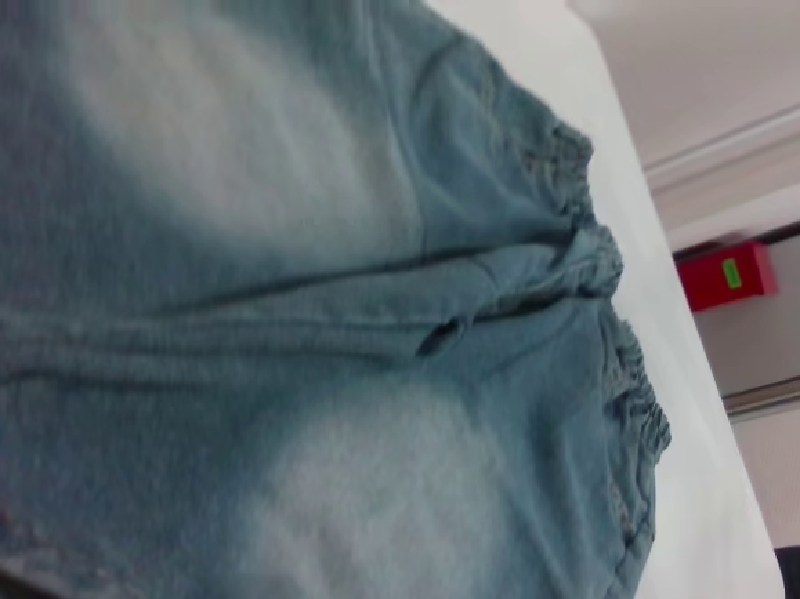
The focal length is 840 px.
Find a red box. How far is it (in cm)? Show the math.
Pixel: (738, 272)
Opposite edges: (720, 250), (733, 301)
Span in pixels = sqrt((733 - 720)**2 + (301 - 250)**2) = 53 px
Physical span ~ 14.6 cm
Depth = focal length * physical span / span in pixels = 840 * 14.6 / 53 = 231.4 cm
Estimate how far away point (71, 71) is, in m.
0.24
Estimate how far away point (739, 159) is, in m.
1.79
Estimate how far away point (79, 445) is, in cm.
19.7
